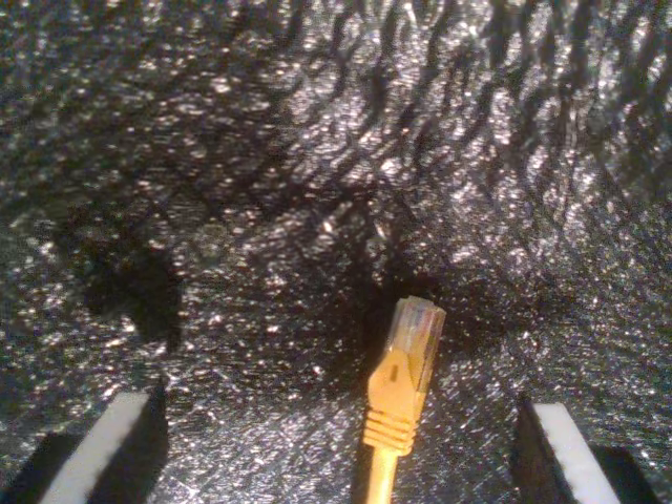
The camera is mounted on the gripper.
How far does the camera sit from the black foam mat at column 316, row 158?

about 14.8 centimeters

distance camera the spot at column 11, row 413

about 15.2 centimeters

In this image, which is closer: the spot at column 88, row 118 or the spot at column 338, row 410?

the spot at column 88, row 118

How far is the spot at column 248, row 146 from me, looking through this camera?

about 14.5 centimeters

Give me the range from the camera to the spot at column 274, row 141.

about 14.6 centimeters

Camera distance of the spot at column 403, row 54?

about 14.6 centimeters

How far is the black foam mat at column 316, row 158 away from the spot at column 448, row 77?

about 3.6 centimeters

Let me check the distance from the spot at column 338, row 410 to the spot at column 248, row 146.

about 7.1 centimeters

